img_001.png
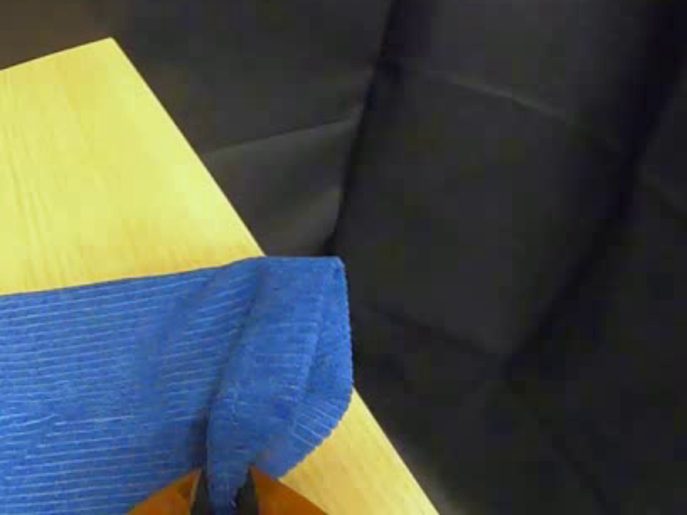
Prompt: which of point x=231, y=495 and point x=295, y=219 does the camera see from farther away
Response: point x=295, y=219

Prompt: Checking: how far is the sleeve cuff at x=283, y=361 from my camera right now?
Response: 165 millimeters

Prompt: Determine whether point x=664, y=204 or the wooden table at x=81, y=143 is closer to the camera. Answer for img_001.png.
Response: the wooden table at x=81, y=143

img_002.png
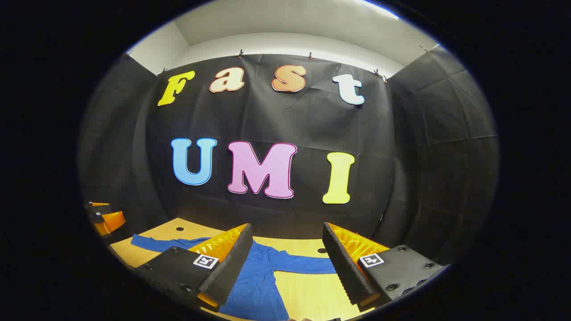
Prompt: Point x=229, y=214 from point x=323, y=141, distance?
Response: 712 millimeters

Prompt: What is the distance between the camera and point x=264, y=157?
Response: 724 millimeters

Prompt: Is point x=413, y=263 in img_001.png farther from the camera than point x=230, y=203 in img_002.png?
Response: no

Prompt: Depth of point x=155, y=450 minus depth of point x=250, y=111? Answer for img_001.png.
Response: -327 millimeters

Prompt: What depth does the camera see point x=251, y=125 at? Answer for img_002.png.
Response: 727 millimeters

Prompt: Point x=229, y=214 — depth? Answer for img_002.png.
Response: 744 millimeters

